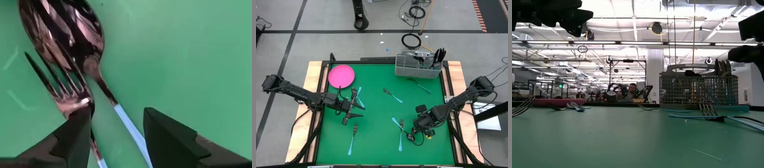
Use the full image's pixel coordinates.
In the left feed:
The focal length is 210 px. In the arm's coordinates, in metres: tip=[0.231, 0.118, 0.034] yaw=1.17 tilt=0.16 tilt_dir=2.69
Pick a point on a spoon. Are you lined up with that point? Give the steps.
Spoon: pixel (60, 23)
Where the gripper would land: (113, 94)
Offset right in the image ≈ -0.032 m
Offset up in the image ≈ 0.047 m
Image right, in the arm's axes = (cos(yaw), sin(yaw)) = (cos(1.17), sin(1.17)) = (0.390, 0.921)
Image up, in the arm's axes = (-sin(yaw), cos(yaw)) = (-0.921, 0.390)
Move = offset right × image right + offset up × image up = -0.032 × (0.390, 0.921) + 0.047 × (-0.921, 0.390) = (-0.056, -0.011) m
New position = tip + move = (0.231, 0.118) + (-0.056, -0.011) = (0.175, 0.107) m
Distance to move = √((-0.056)² + (-0.011)²) = 0.057 m
Lined up (within 0.02 m)? 0.057 ≥ 0.02, so no
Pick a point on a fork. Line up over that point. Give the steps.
Fork: pixel (60, 87)
Where the gripper would land: (113, 94)
Offset right in the image ≈ -0.035 m
Offset up in the image ≈ 0.006 m
Image right, in the arm's axes = (cos(yaw), sin(yaw)) = (cos(1.17), sin(1.17)) = (0.390, 0.921)
Image up, in the arm's axes = (-sin(yaw), cos(yaw)) = (-0.921, 0.390)
Move = offset right × image right + offset up × image up = -0.035 × (0.390, 0.921) + 0.006 × (-0.921, 0.390) = (-0.019, -0.030) m
New position = tip + move = (0.231, 0.118) + (-0.019, -0.030) = (0.212, 0.088) m
Distance to move = √((-0.019)² + (-0.030)²) = 0.036 m
Already lined up (within 0.02 m)? 0.036 ≥ 0.02, so no
